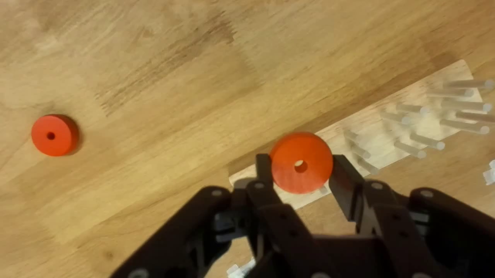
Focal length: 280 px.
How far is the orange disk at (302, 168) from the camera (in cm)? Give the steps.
True size ≈ 3.6 cm
Edges: (298, 132), (305, 193)
Size in the image = √((305 − 298)² + (193 − 132)²) = 61 px
Depth = focal length × true size ÷ size in the image = 280 × 3.6 ÷ 61 = 16.5 cm
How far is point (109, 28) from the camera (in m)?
0.239
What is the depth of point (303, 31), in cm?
23.6
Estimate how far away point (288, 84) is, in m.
0.243
